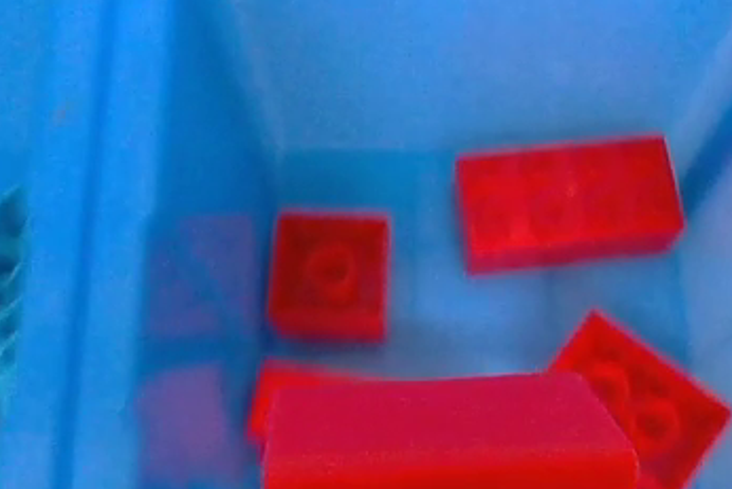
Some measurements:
Input: Which half of the picture would contain the red lego at (591, 200), left or right, after a flip that keeps the left and right edges where they are?
[A] right [B] left
Output: [A]
Input: To hide the part of the blue bin at (187, 47), which half of the photo should you cover, the right or left?
[A] right [B] left
Output: [B]
